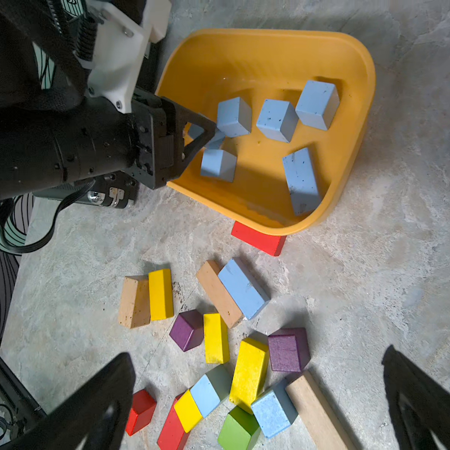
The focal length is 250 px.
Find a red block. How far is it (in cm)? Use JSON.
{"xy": [258, 242], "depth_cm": 27.5}
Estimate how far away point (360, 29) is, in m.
0.265
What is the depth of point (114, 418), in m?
0.086
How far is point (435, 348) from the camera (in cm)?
20.4
